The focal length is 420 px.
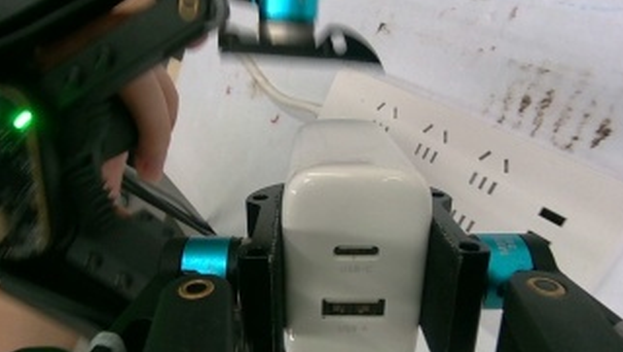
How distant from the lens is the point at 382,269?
8.9 cm

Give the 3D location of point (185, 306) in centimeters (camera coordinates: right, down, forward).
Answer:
(-2.0, 2.0, 6.5)

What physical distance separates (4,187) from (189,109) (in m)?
0.441

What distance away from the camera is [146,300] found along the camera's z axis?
76 mm

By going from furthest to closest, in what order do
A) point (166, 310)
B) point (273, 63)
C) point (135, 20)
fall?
point (273, 63) → point (135, 20) → point (166, 310)

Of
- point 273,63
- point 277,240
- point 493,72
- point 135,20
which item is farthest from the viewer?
point 273,63

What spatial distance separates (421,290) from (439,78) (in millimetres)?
241

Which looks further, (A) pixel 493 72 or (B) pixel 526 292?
(A) pixel 493 72

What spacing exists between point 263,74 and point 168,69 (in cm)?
22.3

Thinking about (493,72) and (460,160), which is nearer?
(460,160)

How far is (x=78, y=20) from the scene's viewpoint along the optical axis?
113 millimetres

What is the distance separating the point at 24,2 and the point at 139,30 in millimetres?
28

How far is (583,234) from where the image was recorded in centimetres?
20.8

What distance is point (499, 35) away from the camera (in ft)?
0.923

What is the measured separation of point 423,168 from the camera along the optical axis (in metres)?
0.273

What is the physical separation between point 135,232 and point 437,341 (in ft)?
0.329

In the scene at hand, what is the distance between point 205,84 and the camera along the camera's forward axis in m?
0.521

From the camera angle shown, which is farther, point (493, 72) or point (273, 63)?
point (273, 63)

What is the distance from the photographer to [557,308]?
0.065 metres

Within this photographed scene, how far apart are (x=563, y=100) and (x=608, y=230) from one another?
0.280 feet

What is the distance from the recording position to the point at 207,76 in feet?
1.710

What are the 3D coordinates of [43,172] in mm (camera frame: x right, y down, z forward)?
(-78, -1, 121)

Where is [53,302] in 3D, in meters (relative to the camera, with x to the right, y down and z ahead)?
(-0.081, 0.040, 0.129)
